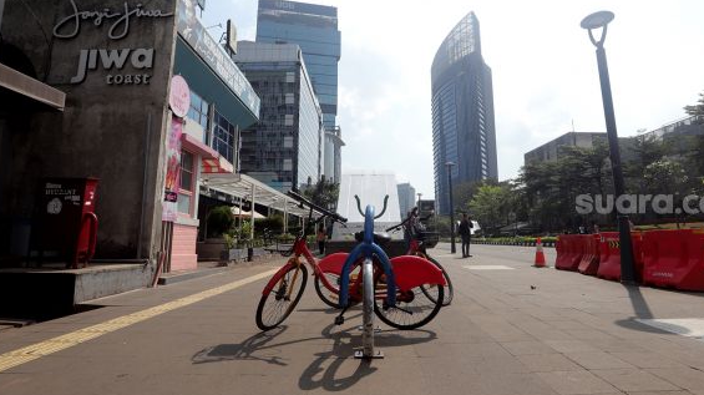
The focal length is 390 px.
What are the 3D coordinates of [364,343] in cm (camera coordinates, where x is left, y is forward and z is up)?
(-11, 317, -119)

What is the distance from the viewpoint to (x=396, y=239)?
9.90 metres

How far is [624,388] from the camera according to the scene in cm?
245

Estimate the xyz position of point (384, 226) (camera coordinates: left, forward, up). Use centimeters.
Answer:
(-90, 1065, -79)

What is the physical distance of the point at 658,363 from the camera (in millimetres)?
2892

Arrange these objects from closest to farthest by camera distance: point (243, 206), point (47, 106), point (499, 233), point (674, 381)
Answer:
point (674, 381), point (47, 106), point (243, 206), point (499, 233)

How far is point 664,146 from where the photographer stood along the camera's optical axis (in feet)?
144

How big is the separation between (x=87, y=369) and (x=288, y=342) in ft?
5.26

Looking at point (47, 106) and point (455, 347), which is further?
point (47, 106)

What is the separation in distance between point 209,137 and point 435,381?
22370 millimetres

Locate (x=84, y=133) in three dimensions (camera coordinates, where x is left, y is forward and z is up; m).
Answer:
(5.68, 8.61, 1.34)

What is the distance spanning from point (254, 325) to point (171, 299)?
2664 millimetres

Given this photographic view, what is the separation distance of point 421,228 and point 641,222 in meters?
51.1

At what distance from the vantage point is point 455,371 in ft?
9.41

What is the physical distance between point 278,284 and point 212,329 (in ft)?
2.99

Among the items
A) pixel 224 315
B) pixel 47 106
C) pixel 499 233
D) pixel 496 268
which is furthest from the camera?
pixel 499 233

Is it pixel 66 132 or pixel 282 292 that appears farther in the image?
pixel 66 132

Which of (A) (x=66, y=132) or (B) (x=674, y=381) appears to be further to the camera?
(A) (x=66, y=132)

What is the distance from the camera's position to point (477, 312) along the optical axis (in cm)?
499

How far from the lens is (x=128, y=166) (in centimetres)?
845

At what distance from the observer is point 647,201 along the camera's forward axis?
1677 inches

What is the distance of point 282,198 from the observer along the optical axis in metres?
22.4

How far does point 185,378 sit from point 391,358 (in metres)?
1.59
